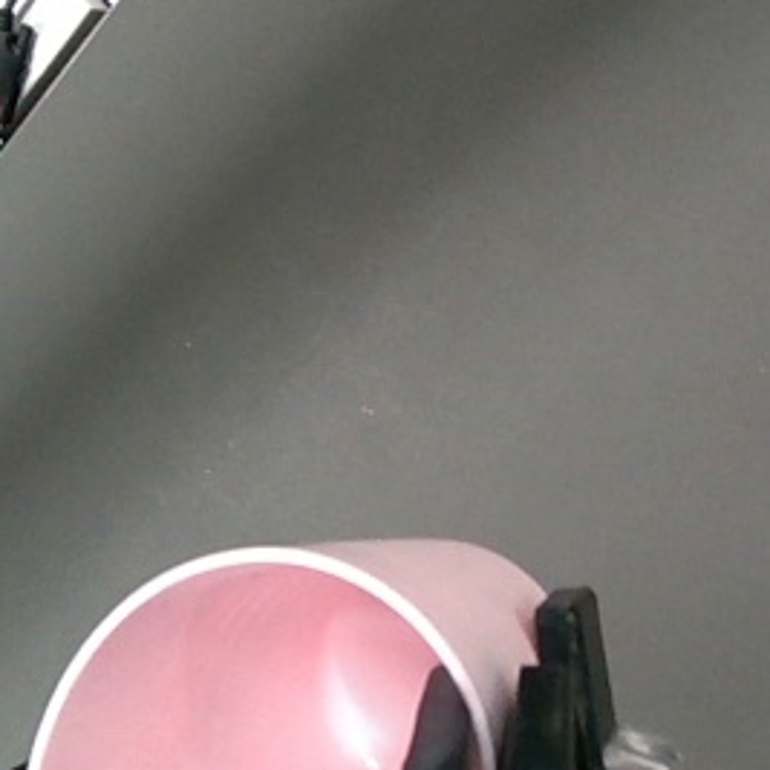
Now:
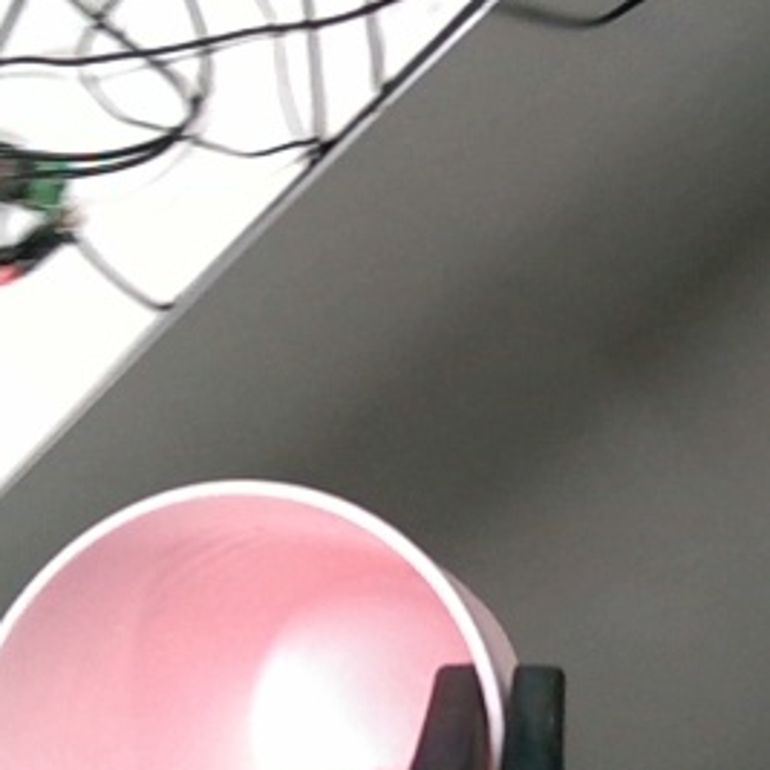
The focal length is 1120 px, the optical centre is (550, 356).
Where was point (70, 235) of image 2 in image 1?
out of view
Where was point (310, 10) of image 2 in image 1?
out of view
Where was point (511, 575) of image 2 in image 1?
out of view
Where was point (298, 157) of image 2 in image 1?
out of view
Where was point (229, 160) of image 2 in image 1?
out of view
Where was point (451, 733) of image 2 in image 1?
on the gripper
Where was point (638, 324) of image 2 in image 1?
out of view
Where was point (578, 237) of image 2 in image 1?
out of view
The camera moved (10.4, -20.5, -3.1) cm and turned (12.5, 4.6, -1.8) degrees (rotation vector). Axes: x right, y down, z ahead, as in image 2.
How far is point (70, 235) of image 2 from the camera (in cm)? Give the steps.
Match in image 1: out of view, so can't triangulate
Depth: about 62.3 cm
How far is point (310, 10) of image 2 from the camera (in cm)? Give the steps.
Match in image 1: out of view, so can't triangulate
Depth: about 60.8 cm
